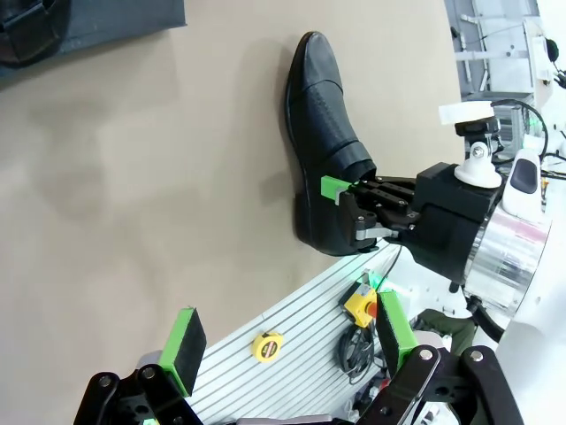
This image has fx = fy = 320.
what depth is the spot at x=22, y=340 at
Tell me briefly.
237 mm from the camera.
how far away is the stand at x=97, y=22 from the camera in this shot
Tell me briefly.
Looks like 183 mm.
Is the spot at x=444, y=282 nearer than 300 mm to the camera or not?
No
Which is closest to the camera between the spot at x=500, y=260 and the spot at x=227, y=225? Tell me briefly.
Should be the spot at x=500, y=260.
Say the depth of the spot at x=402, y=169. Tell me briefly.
561 mm.
